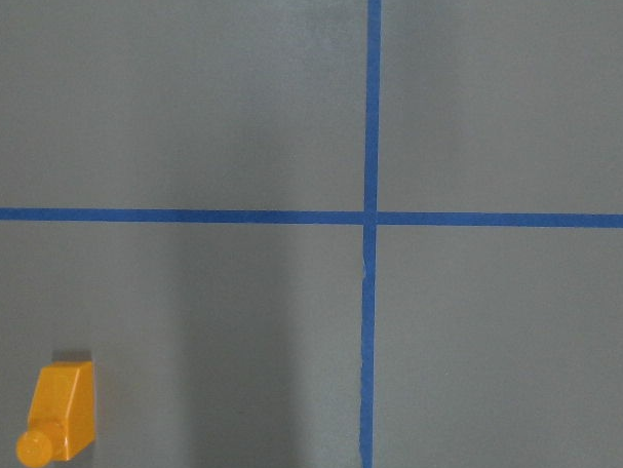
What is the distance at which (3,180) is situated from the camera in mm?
378

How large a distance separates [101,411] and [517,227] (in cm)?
35.4

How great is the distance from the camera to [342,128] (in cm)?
36.3

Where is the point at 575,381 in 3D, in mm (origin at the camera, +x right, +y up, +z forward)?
(197, -110, 357)

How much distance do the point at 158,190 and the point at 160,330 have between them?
0.111 metres

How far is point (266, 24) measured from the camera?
0.366m

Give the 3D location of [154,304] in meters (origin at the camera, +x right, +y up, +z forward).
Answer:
(-0.124, -0.055, 0.373)

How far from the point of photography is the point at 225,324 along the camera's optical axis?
0.370 metres

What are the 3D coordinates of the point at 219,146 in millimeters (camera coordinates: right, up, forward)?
(-72, 68, 369)

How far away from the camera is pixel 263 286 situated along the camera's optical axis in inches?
14.50

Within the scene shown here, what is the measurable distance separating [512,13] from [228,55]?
0.217 meters

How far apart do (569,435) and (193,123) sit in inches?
14.63

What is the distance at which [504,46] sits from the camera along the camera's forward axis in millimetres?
356

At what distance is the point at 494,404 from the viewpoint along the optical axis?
0.360 meters

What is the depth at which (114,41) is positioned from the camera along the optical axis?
1.222ft

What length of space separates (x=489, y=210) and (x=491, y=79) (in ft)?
0.323

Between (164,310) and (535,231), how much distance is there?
11.42 inches

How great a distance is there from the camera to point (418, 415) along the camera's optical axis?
36.3 centimetres
